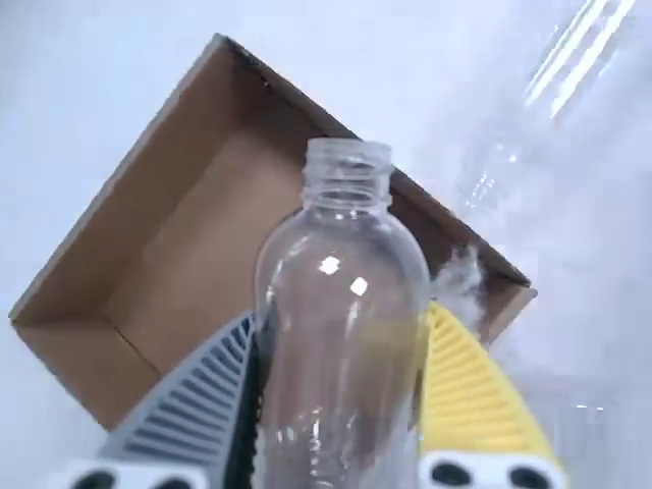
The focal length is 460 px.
How big is the depth gap between the spot at x=170, y=329 and the spot at x=607, y=301, in inches? Around 1.8in
How big is the depth gap between the spot at x=186, y=19 and the spot at x=576, y=53, in inches? Around 1.7in
How big is the depth gap between the open cardboard box @ x=195, y=246 and the spot at x=506, y=150, in inches? Around 1.4in
How big is the depth gap between the spot at x=130, y=101 and the spot at x=466, y=22, in inches? Around 1.6in
